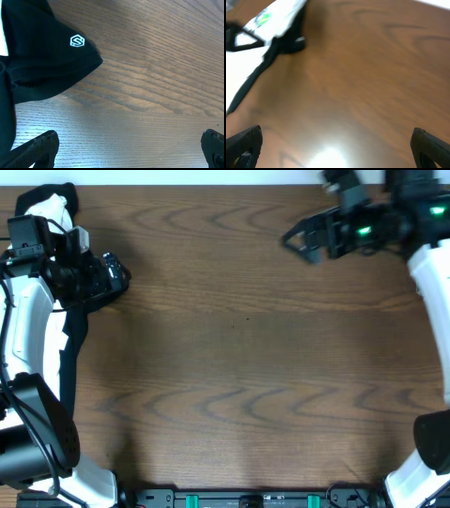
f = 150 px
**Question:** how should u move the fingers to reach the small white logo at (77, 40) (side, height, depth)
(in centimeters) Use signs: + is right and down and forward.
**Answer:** [-6.6, -3.7, 12.3]

